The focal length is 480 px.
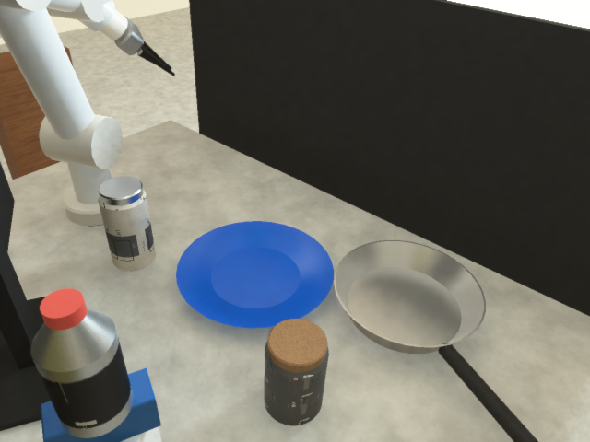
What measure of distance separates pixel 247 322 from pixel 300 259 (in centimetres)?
18.3

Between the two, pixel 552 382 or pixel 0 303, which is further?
pixel 552 382

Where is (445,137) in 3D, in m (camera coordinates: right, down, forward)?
(0.295, -0.163, 0.939)

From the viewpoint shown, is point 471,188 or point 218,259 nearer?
point 218,259

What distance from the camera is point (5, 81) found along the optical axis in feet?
5.90

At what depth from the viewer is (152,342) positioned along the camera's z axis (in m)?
0.71

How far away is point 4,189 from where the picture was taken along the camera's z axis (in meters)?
0.76

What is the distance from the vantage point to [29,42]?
69.2cm

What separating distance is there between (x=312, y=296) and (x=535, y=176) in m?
0.46

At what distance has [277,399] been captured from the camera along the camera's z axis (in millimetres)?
588

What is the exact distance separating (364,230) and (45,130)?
615 mm

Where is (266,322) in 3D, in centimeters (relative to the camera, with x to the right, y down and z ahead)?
(-4.3, 15.5, 73.0)

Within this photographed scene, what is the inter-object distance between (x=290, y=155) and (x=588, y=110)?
2.204 feet

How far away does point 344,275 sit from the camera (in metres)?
0.81

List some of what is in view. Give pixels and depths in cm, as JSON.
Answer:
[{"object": "jar", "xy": [295, 371], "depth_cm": 55.0}, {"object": "plate", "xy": [254, 274], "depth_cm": 83.5}, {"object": "pan", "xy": [419, 309], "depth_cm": 78.7}, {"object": "bottle", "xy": [81, 365], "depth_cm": 35.9}]

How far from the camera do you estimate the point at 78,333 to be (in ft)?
1.18

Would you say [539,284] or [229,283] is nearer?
[229,283]

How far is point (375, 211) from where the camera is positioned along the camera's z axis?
113.8 cm
